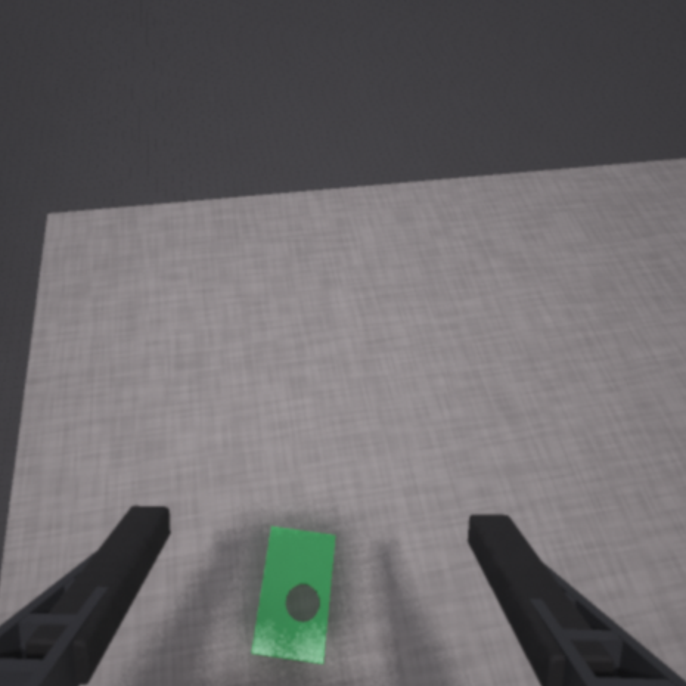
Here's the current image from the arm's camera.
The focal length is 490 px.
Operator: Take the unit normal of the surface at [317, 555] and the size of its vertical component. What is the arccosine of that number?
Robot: Approx. 0°
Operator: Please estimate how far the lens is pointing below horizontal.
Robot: Approx. 59°
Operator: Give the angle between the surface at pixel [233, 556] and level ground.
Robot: Approx. 0°
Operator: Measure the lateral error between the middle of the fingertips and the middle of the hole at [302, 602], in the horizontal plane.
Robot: Approx. 0.7 cm
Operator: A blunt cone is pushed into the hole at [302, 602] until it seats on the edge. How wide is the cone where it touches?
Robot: Approx. 2.3 cm
